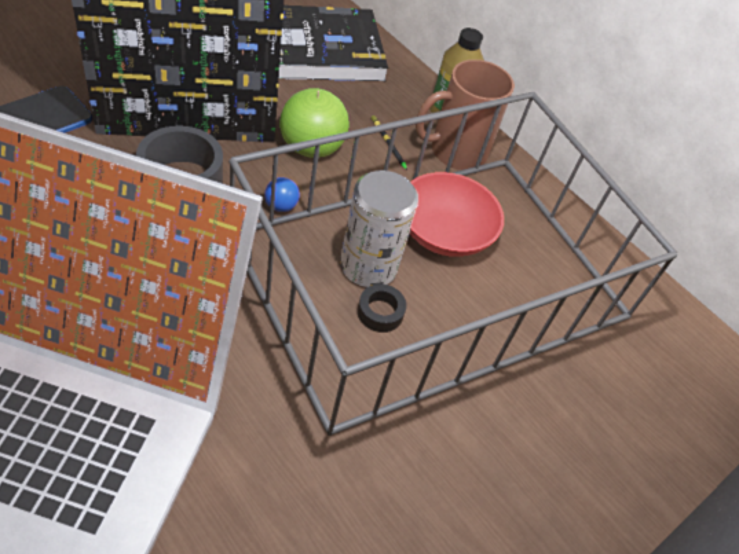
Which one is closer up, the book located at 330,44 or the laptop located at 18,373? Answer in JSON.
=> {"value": "laptop"}
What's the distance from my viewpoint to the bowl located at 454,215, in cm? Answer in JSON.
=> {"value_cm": 89.9}
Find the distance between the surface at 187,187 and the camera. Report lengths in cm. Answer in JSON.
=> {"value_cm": 59.8}
